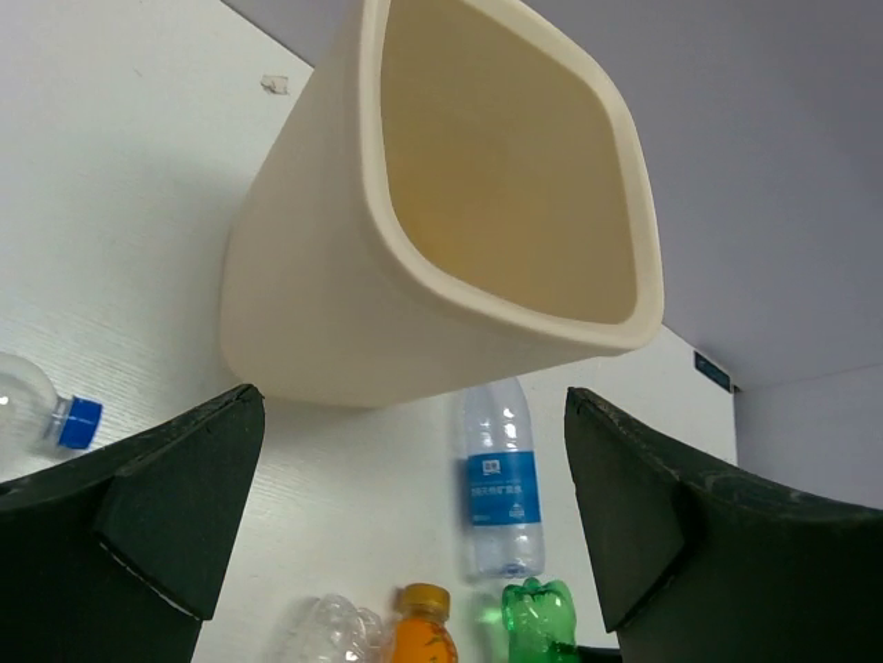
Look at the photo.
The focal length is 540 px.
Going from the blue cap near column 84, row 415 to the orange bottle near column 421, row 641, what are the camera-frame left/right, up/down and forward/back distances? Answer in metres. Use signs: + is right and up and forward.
[0.201, -0.178, 0.074]
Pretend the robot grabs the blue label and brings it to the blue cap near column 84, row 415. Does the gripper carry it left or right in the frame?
left
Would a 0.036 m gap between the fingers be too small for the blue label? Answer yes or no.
Yes.
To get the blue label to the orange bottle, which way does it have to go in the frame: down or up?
down
